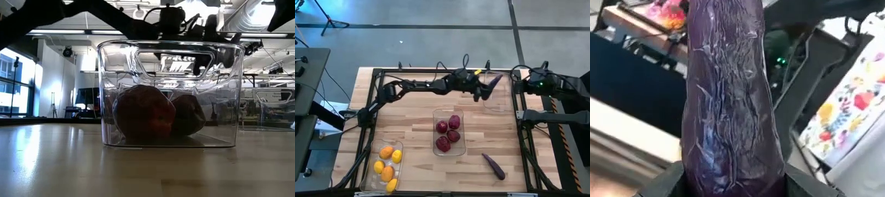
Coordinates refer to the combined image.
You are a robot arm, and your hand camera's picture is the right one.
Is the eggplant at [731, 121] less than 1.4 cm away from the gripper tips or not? No.
